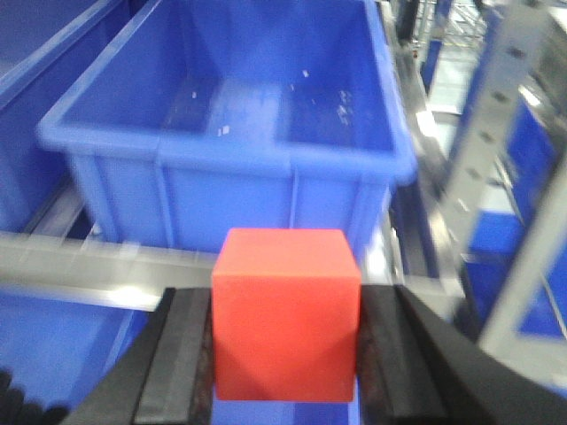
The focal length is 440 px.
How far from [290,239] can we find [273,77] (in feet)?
2.520

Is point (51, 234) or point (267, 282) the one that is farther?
point (51, 234)

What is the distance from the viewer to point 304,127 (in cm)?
72.2

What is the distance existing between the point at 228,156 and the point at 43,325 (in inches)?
23.46

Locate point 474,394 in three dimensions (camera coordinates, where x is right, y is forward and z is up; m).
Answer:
(0.029, 0.067, -0.029)

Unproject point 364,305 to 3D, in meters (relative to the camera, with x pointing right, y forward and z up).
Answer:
(0.019, 0.105, -0.025)

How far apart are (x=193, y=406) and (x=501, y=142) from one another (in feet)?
1.964

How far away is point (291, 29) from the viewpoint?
78.4cm

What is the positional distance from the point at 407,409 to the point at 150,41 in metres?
0.667

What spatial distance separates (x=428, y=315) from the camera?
0.312ft

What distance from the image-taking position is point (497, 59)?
537mm

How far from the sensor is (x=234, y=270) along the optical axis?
0.101m

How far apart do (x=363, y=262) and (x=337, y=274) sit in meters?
0.436

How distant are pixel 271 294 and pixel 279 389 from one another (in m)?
0.027

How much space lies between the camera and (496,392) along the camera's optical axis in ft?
0.220

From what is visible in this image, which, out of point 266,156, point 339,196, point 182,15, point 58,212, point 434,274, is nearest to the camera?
point 266,156

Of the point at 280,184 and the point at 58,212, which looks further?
the point at 58,212

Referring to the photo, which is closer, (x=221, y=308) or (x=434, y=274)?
(x=221, y=308)

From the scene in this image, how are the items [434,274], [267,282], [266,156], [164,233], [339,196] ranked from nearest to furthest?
1. [267,282]
2. [266,156]
3. [339,196]
4. [164,233]
5. [434,274]

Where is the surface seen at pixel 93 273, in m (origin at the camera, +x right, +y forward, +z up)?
(-0.229, 0.534, -0.089)

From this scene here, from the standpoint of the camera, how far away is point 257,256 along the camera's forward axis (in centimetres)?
10.9

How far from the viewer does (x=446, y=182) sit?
62.8cm

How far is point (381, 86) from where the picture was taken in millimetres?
511
